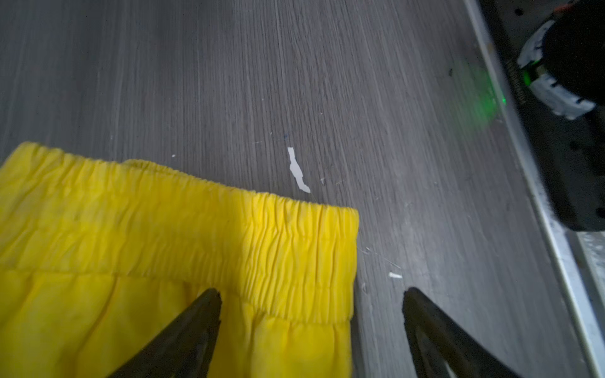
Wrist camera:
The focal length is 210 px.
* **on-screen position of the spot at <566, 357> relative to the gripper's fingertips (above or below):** below
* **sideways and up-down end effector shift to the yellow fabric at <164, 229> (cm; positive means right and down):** -7.7, -1.5
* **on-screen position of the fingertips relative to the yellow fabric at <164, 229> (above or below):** below
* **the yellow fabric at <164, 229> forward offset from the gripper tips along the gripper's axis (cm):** 3.1
